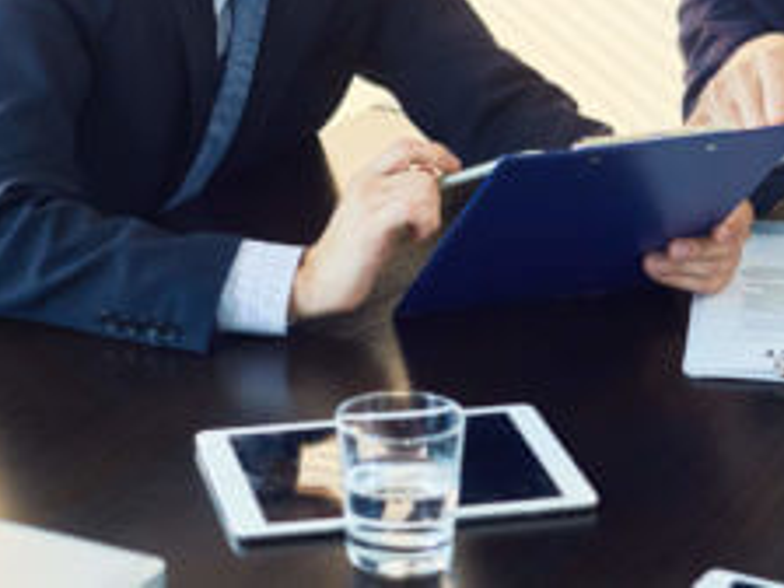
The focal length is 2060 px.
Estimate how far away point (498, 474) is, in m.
1.448
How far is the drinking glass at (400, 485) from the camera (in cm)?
133.9
